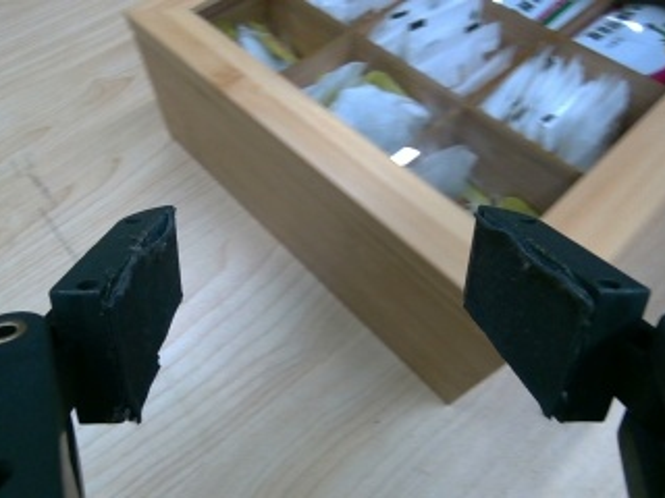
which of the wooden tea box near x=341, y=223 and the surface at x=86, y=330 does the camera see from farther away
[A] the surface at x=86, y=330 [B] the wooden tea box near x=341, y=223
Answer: B
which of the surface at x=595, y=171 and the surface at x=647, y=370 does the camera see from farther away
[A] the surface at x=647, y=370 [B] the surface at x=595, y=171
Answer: B
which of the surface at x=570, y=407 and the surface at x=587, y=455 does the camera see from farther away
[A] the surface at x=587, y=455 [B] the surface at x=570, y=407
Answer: A
